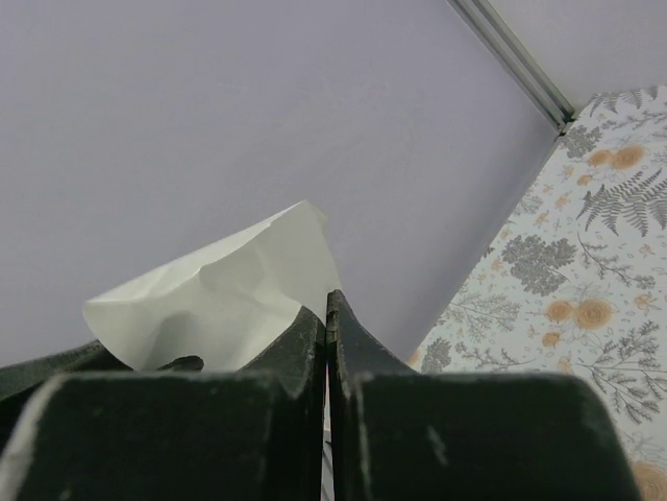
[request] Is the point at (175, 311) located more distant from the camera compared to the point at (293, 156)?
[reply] No.
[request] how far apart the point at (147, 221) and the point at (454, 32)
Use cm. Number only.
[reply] 54.7
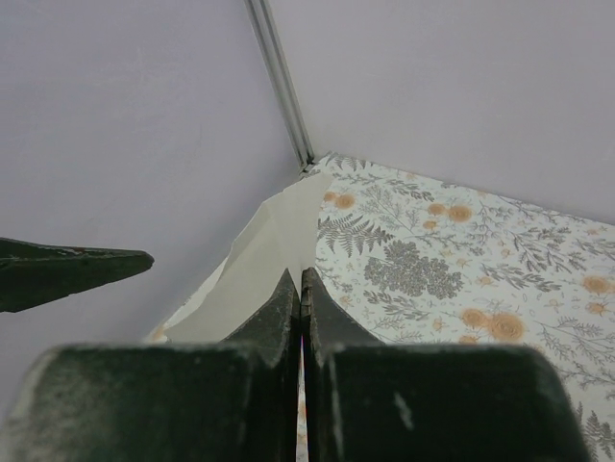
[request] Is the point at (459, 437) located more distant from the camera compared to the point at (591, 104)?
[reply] No.
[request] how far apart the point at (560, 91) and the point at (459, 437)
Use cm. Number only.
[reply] 59.7
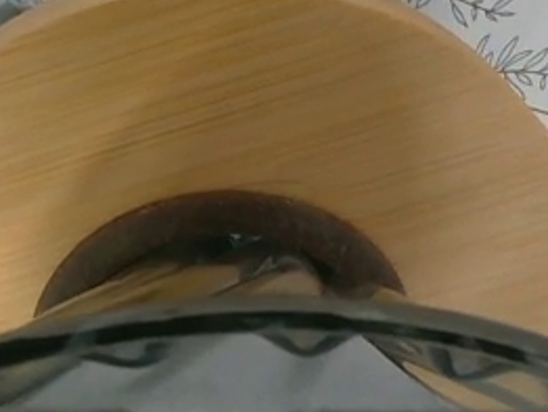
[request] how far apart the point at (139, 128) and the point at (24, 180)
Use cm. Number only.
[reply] 1.9
